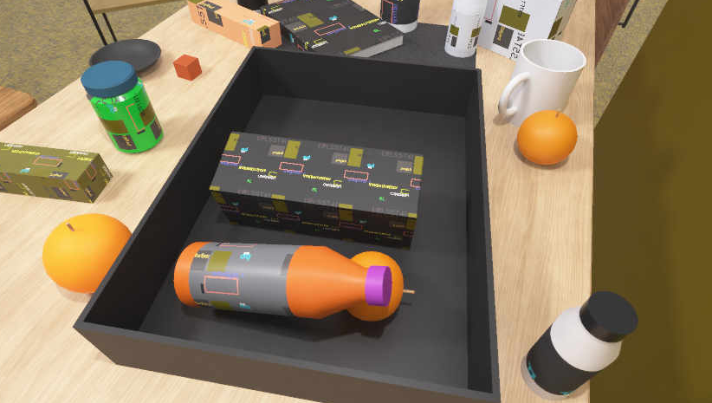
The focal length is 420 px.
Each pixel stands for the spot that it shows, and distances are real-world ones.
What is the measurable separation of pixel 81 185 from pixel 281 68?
282 millimetres

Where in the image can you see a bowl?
(129, 54)

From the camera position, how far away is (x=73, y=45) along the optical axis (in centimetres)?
228.5

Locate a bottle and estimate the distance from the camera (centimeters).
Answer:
(277, 279), 31.2 centimeters

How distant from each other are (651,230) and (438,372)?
0.63m

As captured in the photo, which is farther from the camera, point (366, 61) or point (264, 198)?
point (366, 61)

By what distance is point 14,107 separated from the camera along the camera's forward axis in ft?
3.85

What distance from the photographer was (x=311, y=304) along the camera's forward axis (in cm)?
30.7

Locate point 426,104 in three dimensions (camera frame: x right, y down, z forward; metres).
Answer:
(0.097, -0.134, 0.573)

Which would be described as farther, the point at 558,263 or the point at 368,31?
the point at 368,31

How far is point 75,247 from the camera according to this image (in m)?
0.35

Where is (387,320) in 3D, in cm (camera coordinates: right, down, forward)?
(2.9, 10.9, 37.9)

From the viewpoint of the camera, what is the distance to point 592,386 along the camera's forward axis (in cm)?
80.8

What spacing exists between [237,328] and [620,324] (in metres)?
0.30

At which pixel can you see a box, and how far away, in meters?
(235, 22), 0.676 meters

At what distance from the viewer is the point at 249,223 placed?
439 millimetres

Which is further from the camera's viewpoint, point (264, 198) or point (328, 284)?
point (264, 198)

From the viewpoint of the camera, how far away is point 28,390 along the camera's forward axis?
337 millimetres

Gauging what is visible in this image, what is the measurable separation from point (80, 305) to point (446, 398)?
1.112ft

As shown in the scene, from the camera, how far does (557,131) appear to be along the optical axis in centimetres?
47.7
